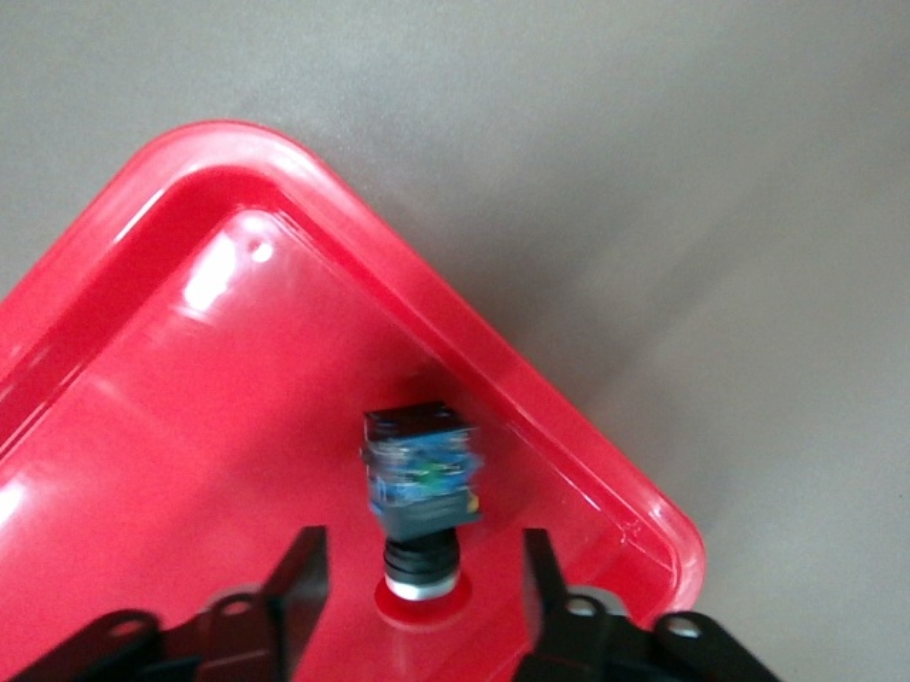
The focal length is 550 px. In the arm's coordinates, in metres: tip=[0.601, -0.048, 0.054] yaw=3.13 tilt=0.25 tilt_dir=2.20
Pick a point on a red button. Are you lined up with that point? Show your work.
Red button: at (420, 490)
Spot straight below the gripper: (421, 531)
Error right in the picture ≈ 0.001 m
Error up in the picture ≈ 0.013 m
Picture right, in the arm's axes = (cos(yaw), sin(yaw)) = (cos(3.13), sin(3.13)) = (-1.000, 0.012)
Picture up, in the arm's axes = (-sin(yaw), cos(yaw)) = (-0.012, -1.000)
Move = error right × picture right + error up × picture up = 0.001 × (-1.000, 0.012) + 0.013 × (-0.012, -1.000) = (-0.001, -0.013) m
New position = tip + move = (0.601, -0.048) + (-0.001, -0.013) = (0.600, -0.061) m
Distance to move = √((-0.001)² + (-0.013)²) = 0.013 m
Lined up (within 0.02 m)? 0.013 < 0.02, so yes
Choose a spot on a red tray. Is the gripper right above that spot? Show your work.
Red tray: at (172, 471)
Spot straight below the gripper: (421, 531)
Error right in the picture ≈ -0.089 m
Error up in the picture ≈ 0.005 m
Picture right, in the arm's axes = (cos(yaw), sin(yaw)) = (cos(3.13), sin(3.13)) = (-1.000, 0.012)
Picture up, in the arm's axes = (-sin(yaw), cos(yaw)) = (-0.012, -1.000)
Move = error right × picture right + error up × picture up = -0.089 × (-1.000, 0.012) + 0.005 × (-0.012, -1.000) = (0.089, -0.006) m
New position = tip + move = (0.601, -0.048) + (0.089, -0.006) = (0.690, -0.054) m
Distance to move = √(0.089² + (-0.006)²) = 0.089 m
Lined up (within 0.02 m)? 0.089 ≥ 0.02, so no
